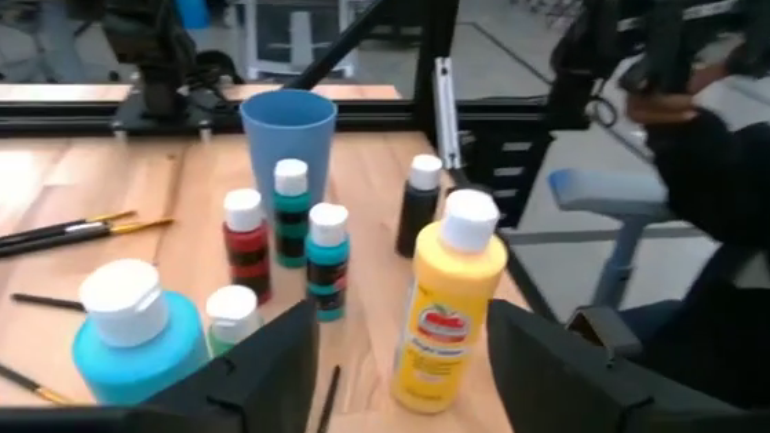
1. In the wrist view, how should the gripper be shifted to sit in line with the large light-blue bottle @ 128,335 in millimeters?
left: 100 millimetres, down: 35 millimetres
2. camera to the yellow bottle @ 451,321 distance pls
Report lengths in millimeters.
249 millimetres
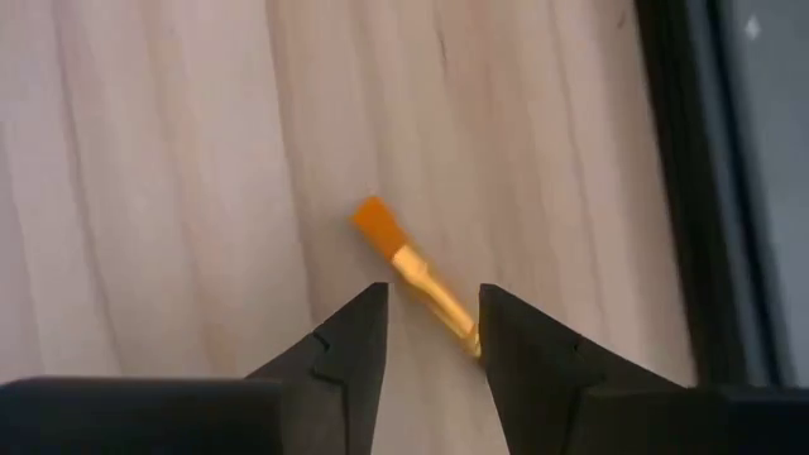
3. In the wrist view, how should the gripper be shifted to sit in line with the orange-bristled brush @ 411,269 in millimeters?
left: 7 millimetres, up: 1 millimetre
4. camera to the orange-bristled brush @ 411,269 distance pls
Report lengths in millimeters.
123 millimetres
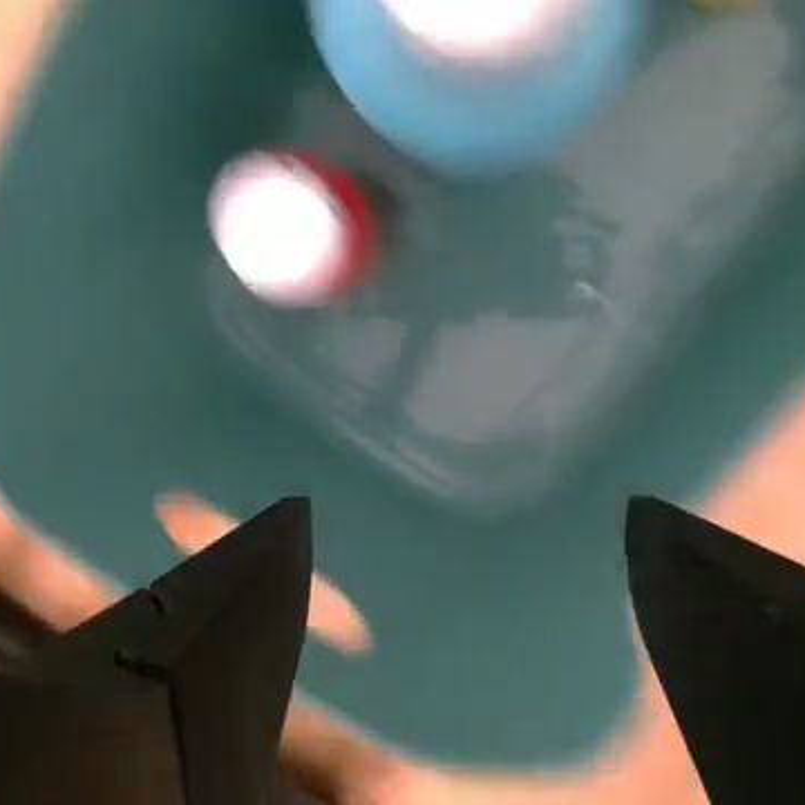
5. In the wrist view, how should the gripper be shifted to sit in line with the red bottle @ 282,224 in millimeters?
left: 37 millimetres, up: 39 millimetres
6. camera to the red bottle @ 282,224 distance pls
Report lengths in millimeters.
155 millimetres
